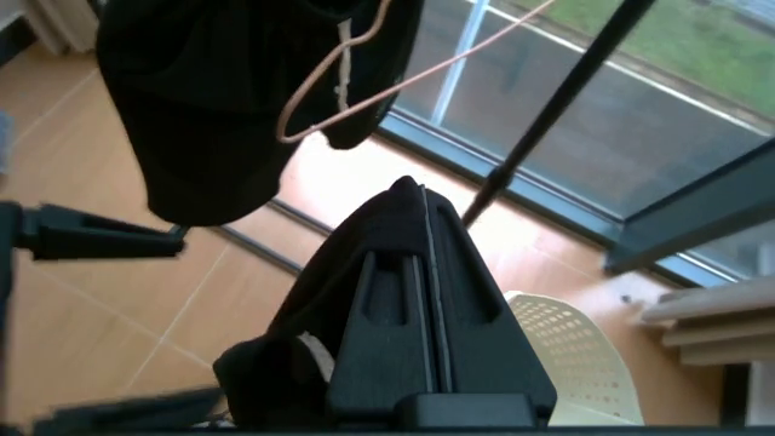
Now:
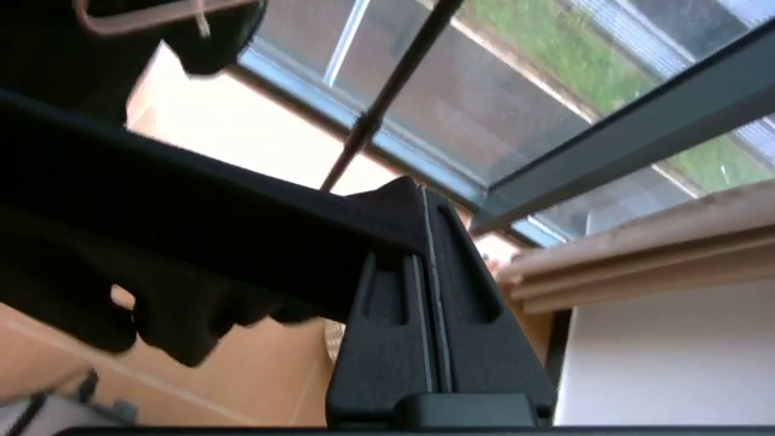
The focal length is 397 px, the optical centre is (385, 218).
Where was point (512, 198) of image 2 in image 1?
[657, 230]
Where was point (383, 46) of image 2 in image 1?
[501, 86]
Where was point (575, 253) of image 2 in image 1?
[747, 295]
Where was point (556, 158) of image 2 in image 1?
[712, 184]
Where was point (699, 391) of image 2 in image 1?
out of view
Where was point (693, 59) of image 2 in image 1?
out of view
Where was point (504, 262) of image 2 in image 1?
[651, 303]
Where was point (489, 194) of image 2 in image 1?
[626, 227]
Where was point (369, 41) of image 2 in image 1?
[487, 83]
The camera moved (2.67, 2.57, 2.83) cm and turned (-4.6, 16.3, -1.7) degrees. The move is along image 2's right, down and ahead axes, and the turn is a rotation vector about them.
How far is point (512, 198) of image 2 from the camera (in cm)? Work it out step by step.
Same point in image 1: (657, 230)
Lens distortion: small
Without the rotation = (657, 230) rotated by (4.6, -16.3, 1.7) degrees = (515, 204)
Shift in y = 204 − 198 = 6 px, too small to triangulate
Depth by eye ≈ 138.3 cm
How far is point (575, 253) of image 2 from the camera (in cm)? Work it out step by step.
Same point in image 1: (747, 295)
Lens distortion: small
Without the rotation = (747, 295) rotated by (4.6, -16.3, 1.7) degrees = (575, 259)
Shift in y = 259 − 253 = 6 px, too small to triangulate
Depth by eye ≈ 124.2 cm
